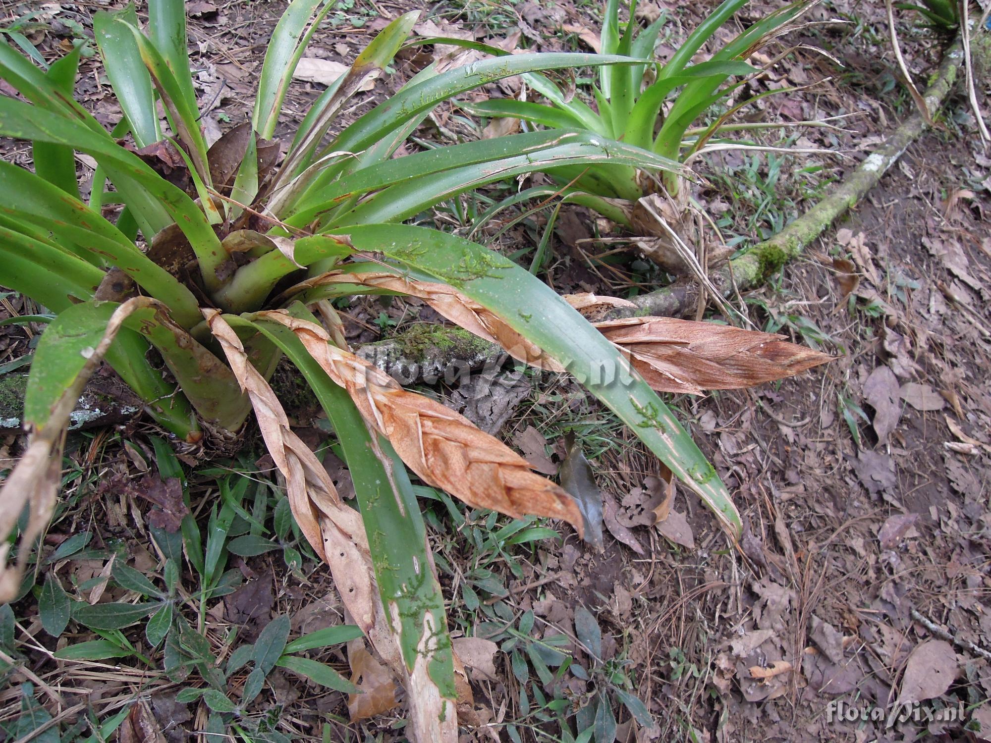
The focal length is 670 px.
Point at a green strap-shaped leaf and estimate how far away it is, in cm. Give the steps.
Position in the image: (554, 341)
Edge pixels: (366, 225), (738, 516)
Span in pixels = √((738 - 366)² + (516 - 225)²) = 472 px
Real span ≈ 36.0 cm
Distance = focal length × real span / span in pixels = 670 × 36.0 / 472 = 51.1 cm
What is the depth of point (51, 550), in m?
0.627
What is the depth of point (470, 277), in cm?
52.3
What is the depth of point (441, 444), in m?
0.442
